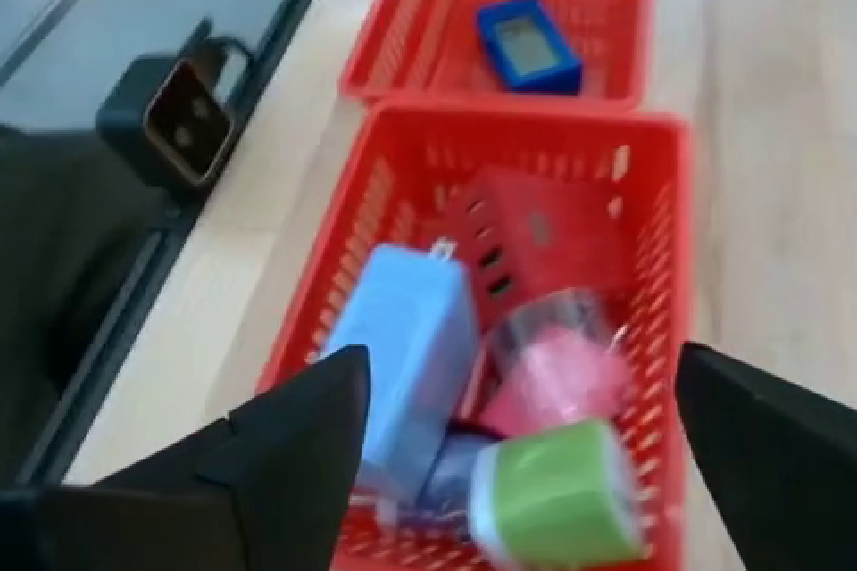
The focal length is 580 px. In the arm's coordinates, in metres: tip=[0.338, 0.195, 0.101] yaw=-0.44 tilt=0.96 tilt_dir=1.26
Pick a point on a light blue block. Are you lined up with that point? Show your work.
Light blue block: pixel (409, 316)
Where the gripper would land if lowered vertically: (538, 437)
Gap right in the picture ≈ -0.028 m
Gap up in the picture ≈ 0.024 m
Picture right, in the arm's axes = (cos(yaw), sin(yaw)) = (cos(-0.44), sin(-0.44)) = (0.905, -0.426)
Picture up, in the arm's axes = (-sin(yaw), cos(yaw)) = (0.426, 0.905)
Move = gap right * picture right + gap up * picture up = -0.028 * (0.905, -0.426) + 0.024 * (0.426, 0.905) = (-0.015, 0.034) m
New position = tip + move = (0.338, 0.195) + (-0.015, 0.034) = (0.323, 0.229) m
Length of the move = sqrt((-0.015)^2 + 0.034^2) = 0.037 m
Lined up (within 0.02 m)? 0.037 >= 0.02, so no
